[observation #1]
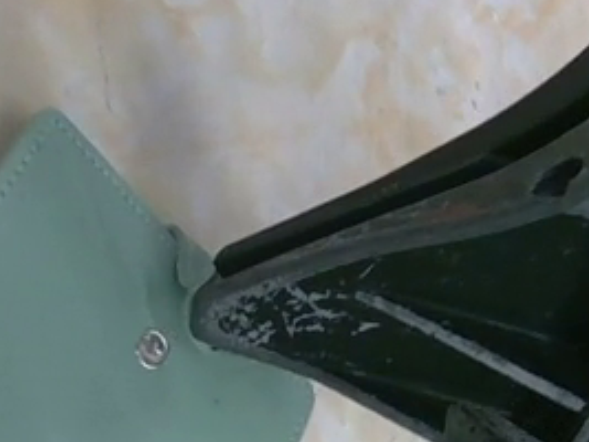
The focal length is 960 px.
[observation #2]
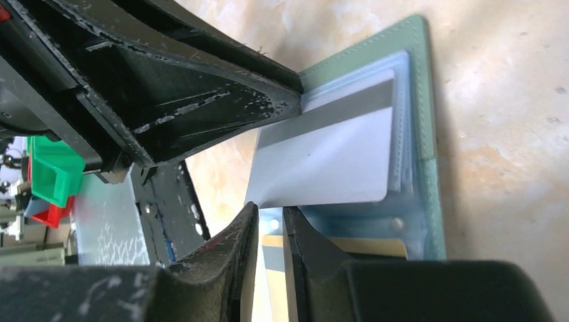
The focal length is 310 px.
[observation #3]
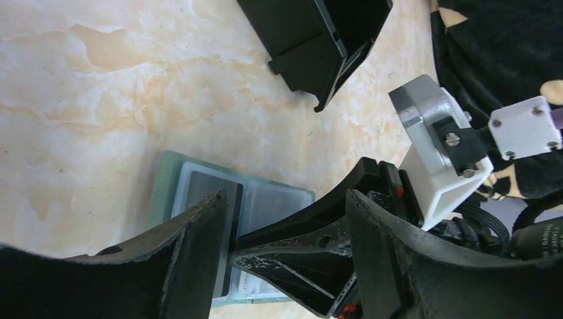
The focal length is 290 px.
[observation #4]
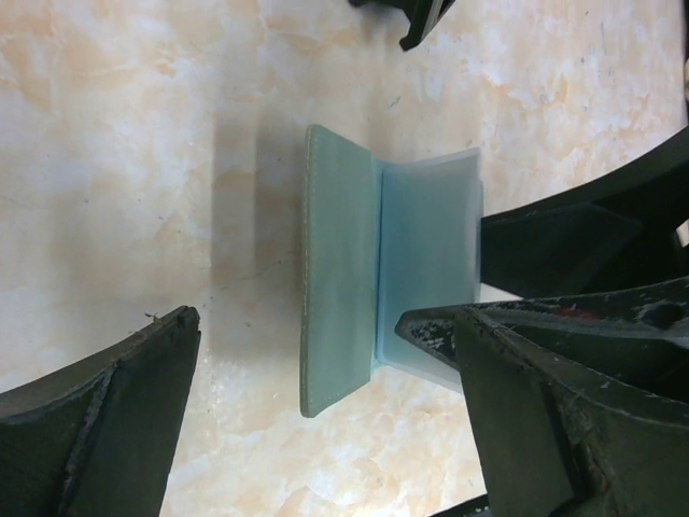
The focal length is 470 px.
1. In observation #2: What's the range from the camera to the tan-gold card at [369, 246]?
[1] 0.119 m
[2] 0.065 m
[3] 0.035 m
[1] 0.119 m
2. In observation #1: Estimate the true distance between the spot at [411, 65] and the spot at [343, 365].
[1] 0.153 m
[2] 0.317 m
[1] 0.153 m
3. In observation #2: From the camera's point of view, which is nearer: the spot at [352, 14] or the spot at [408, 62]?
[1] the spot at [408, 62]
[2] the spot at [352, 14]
[1] the spot at [408, 62]
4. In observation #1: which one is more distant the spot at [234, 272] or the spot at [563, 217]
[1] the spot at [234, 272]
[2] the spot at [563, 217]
[1] the spot at [234, 272]
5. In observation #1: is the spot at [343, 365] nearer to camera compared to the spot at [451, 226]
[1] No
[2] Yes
[1] No
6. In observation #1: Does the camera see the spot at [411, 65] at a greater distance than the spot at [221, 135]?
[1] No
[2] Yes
[2] Yes
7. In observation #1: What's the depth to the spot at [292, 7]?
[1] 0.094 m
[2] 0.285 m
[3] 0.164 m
[2] 0.285 m
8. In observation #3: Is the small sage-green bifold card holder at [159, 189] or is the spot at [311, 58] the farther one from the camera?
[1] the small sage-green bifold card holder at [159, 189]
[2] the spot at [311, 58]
[2] the spot at [311, 58]
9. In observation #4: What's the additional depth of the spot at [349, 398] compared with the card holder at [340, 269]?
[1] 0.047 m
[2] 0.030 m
[1] 0.047 m
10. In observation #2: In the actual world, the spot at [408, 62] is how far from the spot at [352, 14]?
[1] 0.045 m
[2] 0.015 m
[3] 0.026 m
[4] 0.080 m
[1] 0.045 m
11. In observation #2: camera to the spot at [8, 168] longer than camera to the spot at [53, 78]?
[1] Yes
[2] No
[1] Yes
